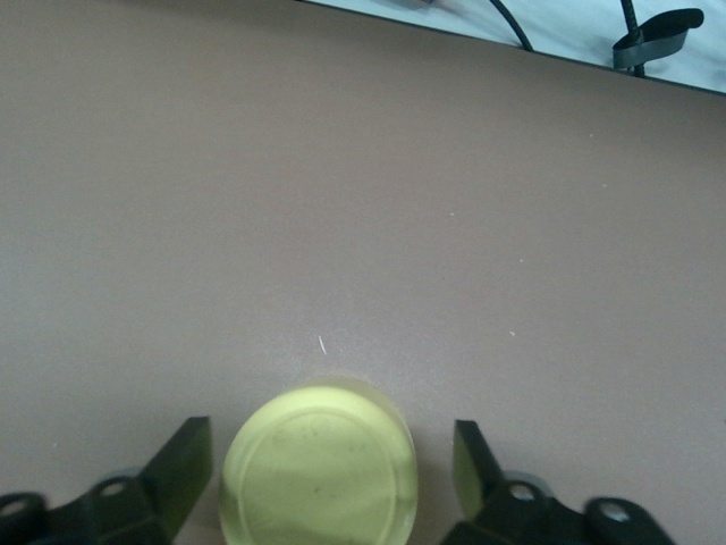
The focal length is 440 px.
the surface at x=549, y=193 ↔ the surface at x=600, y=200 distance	2.9 centimetres.
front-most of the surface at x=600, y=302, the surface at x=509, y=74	The surface at x=600, y=302.
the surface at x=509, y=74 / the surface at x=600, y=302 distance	15.0 centimetres.
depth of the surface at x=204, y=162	24.5 centimetres.
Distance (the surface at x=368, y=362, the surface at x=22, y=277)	18.1 centimetres.
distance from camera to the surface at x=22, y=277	22.1 centimetres.
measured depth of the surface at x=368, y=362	21.4 centimetres.
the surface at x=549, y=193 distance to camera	24.7 centimetres.
